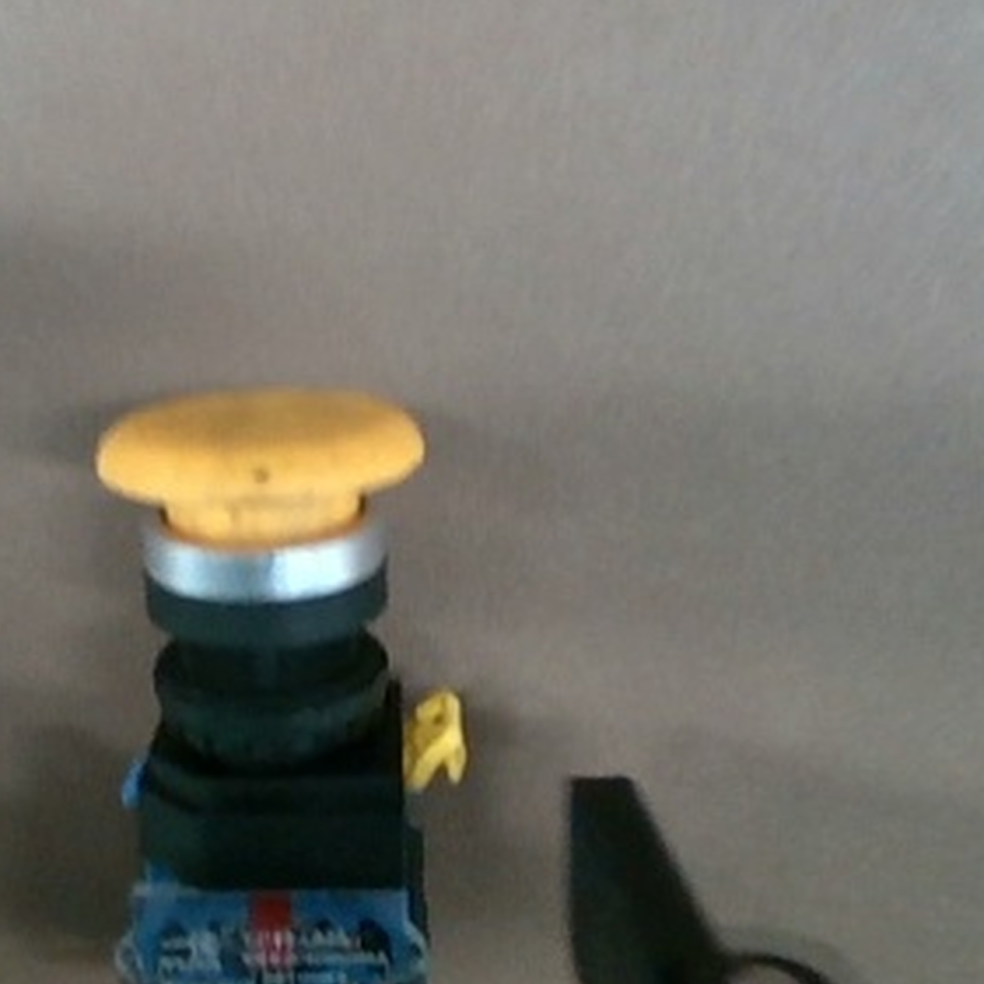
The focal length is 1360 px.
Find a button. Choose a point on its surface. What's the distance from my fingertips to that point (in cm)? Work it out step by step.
Where the fingertips would meet: pixel (209, 814), depth ≈ 16.4 cm
Button: pixel (264, 737), depth ≈ 15.5 cm
Forward = object depth - fingertip depth = 15.5 - 16.4 = -0.9 cm
Right of the fingertips ≈ 0.7 cm
Down from the fingertips ≈ -1.2 cm
Total distance = √(forward² + right² + down²) = √((-0.9)² + 0.7² + (-1.2)²) = 1.7 cm
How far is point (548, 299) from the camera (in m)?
0.18
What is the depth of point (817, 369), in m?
0.17
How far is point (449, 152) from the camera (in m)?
0.17
